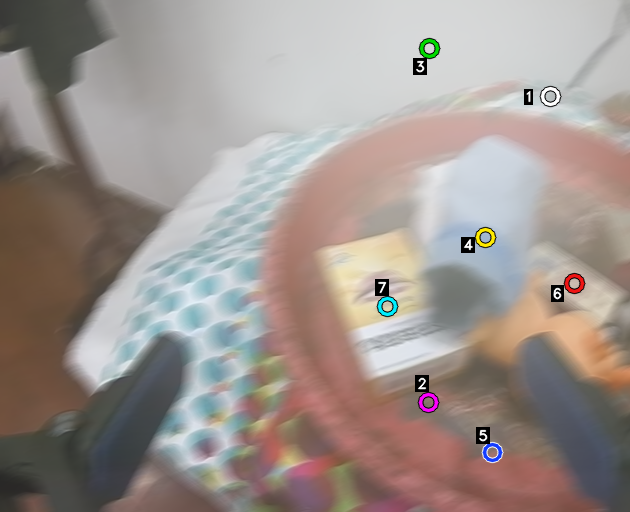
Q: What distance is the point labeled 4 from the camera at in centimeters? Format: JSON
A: {"answer_cm": 14.3}
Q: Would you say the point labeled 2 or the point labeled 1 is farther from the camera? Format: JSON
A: {"answer": "point labeled 1"}
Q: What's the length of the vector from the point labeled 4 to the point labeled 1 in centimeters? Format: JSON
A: {"answer_cm": 32.6}
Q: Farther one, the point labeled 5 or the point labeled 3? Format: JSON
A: {"answer": "point labeled 3"}
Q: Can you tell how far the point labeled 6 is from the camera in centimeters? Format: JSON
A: {"answer_cm": 18.7}
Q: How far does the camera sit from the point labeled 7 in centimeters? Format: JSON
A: {"answer_cm": 19.4}
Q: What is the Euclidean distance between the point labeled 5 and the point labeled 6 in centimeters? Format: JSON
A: {"answer_cm": 10.2}
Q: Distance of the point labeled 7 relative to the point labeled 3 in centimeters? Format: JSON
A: {"answer_cm": 41.1}
